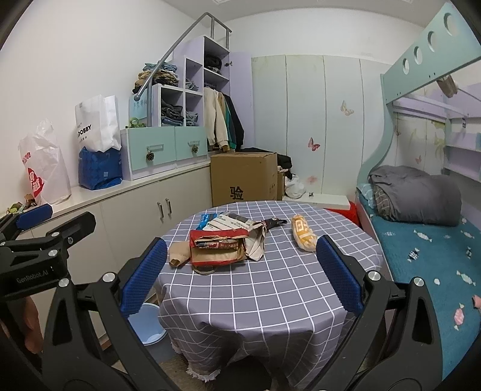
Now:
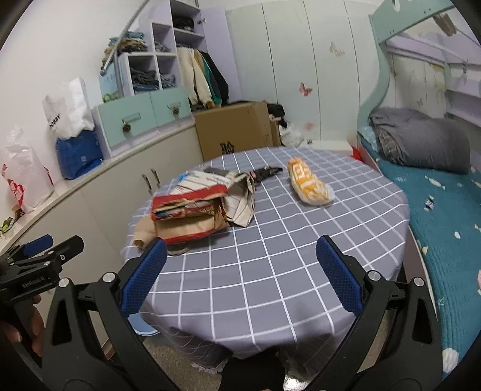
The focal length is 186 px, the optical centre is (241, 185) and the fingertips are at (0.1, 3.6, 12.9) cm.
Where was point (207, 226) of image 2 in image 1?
[232, 257]
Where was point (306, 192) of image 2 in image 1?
[303, 241]
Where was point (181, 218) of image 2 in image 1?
[214, 248]
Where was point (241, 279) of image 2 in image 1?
[254, 293]
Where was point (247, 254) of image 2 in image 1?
[258, 278]
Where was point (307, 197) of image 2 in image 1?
[303, 245]
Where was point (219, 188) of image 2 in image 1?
[242, 231]
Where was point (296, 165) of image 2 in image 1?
[298, 221]
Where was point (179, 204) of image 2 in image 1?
[214, 238]
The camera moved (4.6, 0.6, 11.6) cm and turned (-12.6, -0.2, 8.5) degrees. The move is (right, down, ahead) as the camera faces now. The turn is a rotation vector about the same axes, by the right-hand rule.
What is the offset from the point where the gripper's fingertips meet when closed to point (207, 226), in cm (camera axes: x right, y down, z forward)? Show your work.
In image 1: (232, 257)
Lens distortion: small
Without the rotation = (232, 257) rotated by (12.6, 0.2, -8.5) degrees = (240, 214)
Disparity in x = 240 - 207 = 33 px
Pixels from centre = 240 - 241 = -1 px
Depth = (focal length * move right - pixels from centre * move ahead) / disparity = (186 * 4.6 - (-1) * 11.6) / 33 = (855.6 - (-11.6)) / 33 = 867.2 / 33 = 26.3 cm
Right of the camera: about -4.9 cm
Down from the camera: about 6.0 cm
From the fingertips = (right, down, depth) - fingertips = (-4.9, 6.0, 26.3) - (0.1, 3.6, 12.9) = (-5.0, 2.4, 13.4) cm
Would closing now pinch that exact spot? no
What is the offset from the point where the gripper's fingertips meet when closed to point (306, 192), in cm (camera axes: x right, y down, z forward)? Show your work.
In image 1: (303, 241)
Lens distortion: small
Without the rotation = (303, 241) rotated by (12.6, 0.2, -8.5) degrees = (306, 189)
Disparity in y = 189 - 192 = -3 px, too small to triangulate
Estimated depth: about 29.8 cm
Right of the camera: about 10.9 cm
Down from the camera: about 1.2 cm
From the fingertips = (right, down, depth) - fingertips = (10.9, 1.2, 29.8) - (0.1, 3.6, 12.9) = (10.8, -2.4, 16.9) cm
Would closing now pinch that exact spot? no
